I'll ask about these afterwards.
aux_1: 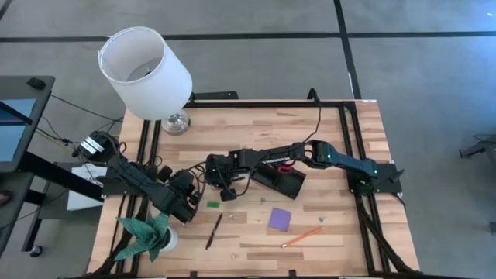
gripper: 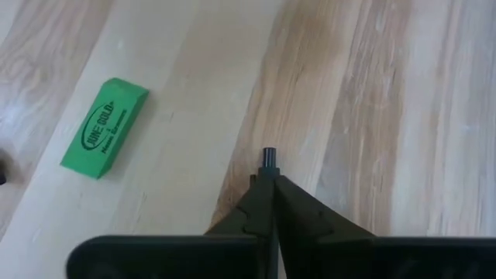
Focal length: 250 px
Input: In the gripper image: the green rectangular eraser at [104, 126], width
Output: To grasp the green rectangular eraser at [104, 126], the gripper must open about 0.021 m.
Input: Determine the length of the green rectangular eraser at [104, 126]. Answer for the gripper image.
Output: Along its longest axis, the green rectangular eraser at [104, 126] measures 0.048 m.
